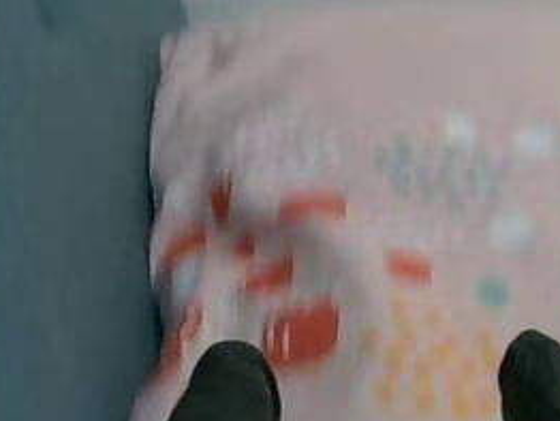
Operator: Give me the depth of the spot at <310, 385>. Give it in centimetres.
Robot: 29.6cm from the camera.
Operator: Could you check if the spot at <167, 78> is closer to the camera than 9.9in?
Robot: No.
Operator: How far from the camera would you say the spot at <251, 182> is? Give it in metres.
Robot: It's about 0.418m away.
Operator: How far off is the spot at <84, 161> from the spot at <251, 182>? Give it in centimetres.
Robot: It comes to 7.6cm.
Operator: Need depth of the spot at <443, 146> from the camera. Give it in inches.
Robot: About 16.4in from the camera.
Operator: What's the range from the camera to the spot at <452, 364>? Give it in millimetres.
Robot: I'd say 292mm.
